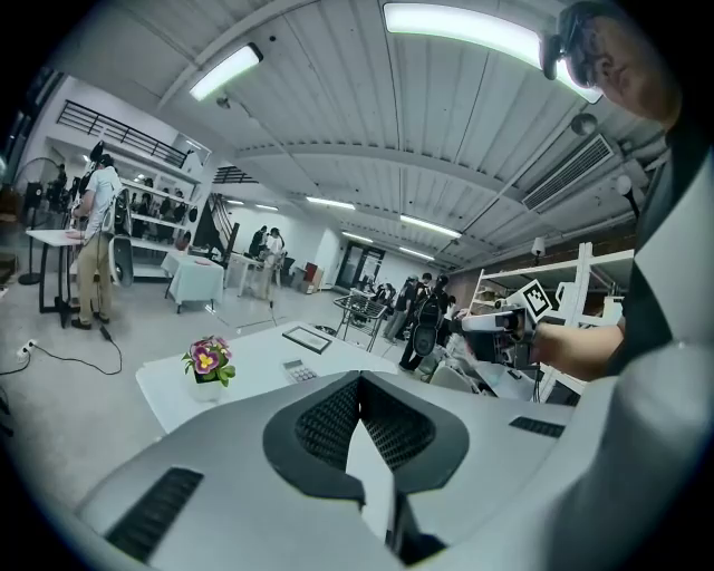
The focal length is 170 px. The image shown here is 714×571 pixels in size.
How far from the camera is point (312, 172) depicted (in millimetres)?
3094

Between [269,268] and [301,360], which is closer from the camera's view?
[301,360]

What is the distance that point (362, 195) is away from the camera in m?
3.580

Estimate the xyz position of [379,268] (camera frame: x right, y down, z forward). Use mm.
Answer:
(696, -531, 4749)

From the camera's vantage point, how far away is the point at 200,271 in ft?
5.564

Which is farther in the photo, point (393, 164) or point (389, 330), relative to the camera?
point (389, 330)

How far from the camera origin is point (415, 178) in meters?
2.363

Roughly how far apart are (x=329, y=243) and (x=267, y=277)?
211.9 centimetres

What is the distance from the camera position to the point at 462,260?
4.404 metres

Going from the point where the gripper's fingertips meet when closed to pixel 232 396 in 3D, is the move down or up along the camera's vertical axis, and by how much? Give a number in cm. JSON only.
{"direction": "down", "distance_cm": 22.2}

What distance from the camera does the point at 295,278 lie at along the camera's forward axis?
503.5 centimetres

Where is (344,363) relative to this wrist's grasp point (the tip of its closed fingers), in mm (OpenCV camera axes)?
(-57, 281, 589)

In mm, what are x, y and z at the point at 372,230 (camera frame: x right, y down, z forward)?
(485, -1654, 4762)

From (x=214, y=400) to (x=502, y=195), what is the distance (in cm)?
290.4

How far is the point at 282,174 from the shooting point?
3.473m

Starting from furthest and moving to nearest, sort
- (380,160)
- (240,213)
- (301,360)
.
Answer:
(240,213), (380,160), (301,360)

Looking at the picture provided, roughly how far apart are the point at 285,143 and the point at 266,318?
120.72 inches

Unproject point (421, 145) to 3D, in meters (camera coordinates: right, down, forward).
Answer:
(0.811, -1.749, 1.644)

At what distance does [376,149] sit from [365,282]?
10.619ft

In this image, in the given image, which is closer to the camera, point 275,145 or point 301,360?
point 301,360

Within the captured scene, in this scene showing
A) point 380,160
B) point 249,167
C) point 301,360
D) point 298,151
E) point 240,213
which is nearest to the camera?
point 301,360

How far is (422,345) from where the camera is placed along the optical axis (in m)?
2.195

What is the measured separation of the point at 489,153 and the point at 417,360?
2.922 metres

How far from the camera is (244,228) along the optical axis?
4.791 m

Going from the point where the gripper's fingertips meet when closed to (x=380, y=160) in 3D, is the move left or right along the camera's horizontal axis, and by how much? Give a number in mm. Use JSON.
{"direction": "right", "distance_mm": 336}

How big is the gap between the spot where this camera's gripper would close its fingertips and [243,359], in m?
0.553

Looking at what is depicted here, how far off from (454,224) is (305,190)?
3858 mm
